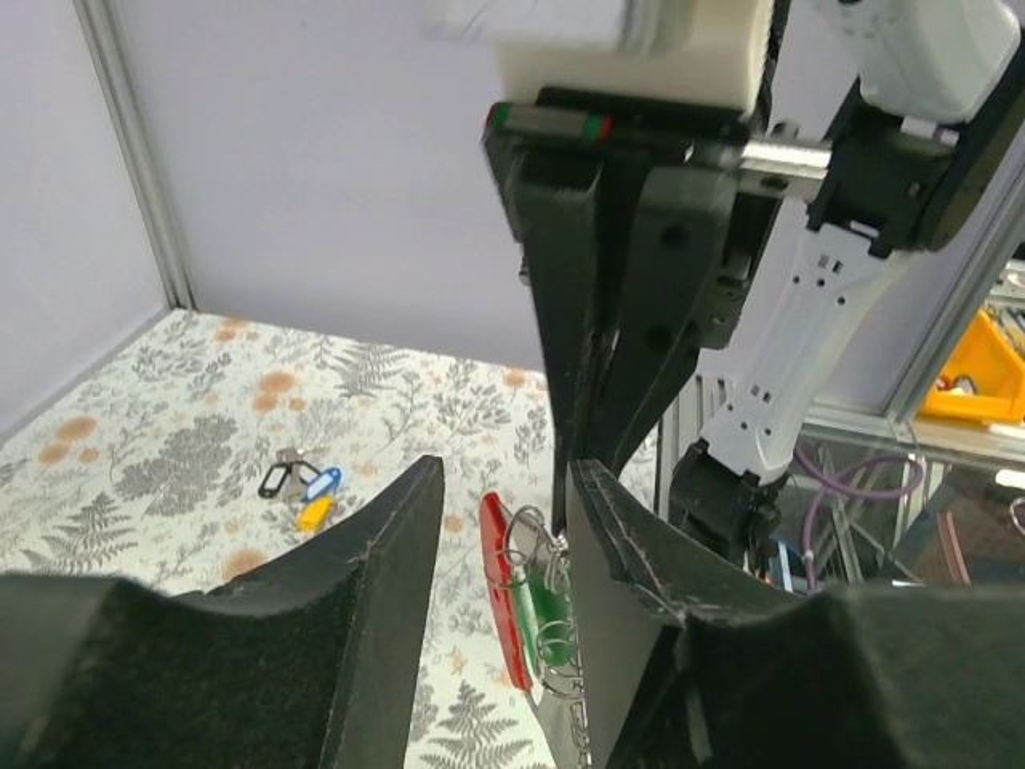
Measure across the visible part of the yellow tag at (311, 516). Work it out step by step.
Physical span ~ 4.1 cm
Opposite edges: (302, 529), (327, 496)
Apparent span = sqrt((327 - 302)**2 + (529 - 496)**2) = 41 px
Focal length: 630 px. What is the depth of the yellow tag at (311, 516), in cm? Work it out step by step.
Distance = focal length * physical span / apparent span = 630 * 4.1 / 41 = 63.0 cm
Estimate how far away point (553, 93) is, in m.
0.147
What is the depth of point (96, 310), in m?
0.809
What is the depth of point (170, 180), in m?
0.839
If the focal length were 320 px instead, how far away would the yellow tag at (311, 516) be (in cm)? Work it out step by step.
Distance = focal length * physical span / apparent span = 320 * 4.1 / 41 = 32.0 cm
